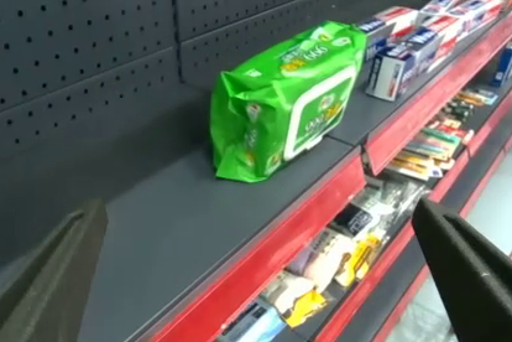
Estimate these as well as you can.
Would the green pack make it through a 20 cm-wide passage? Yes
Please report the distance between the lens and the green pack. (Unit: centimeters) Roughly 36.5 cm
